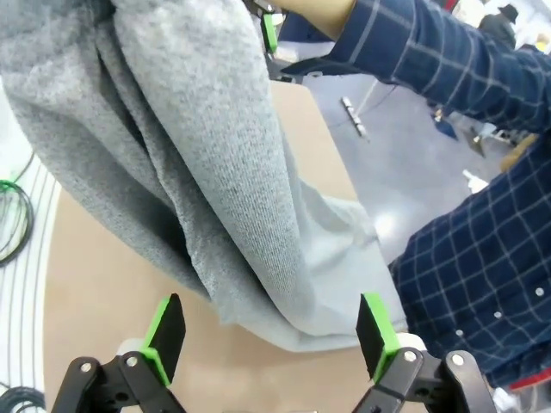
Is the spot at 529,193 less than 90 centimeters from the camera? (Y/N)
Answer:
Y.
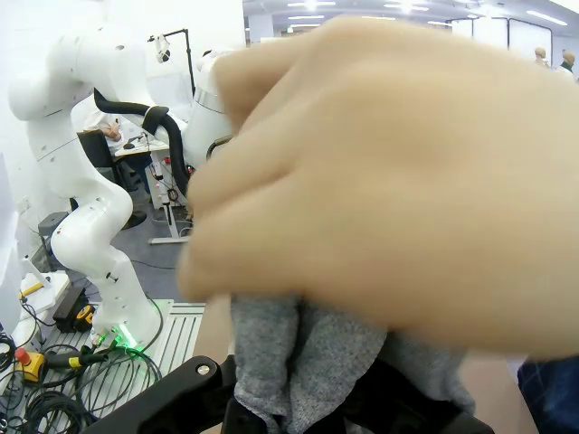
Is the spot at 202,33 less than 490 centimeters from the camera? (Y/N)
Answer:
Y.
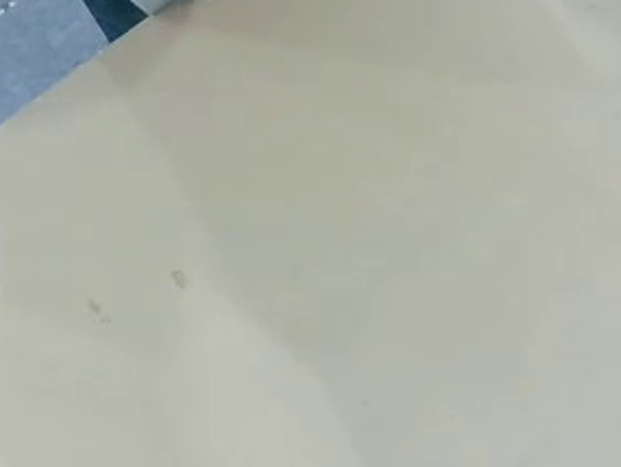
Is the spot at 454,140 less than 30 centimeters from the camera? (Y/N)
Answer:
N.
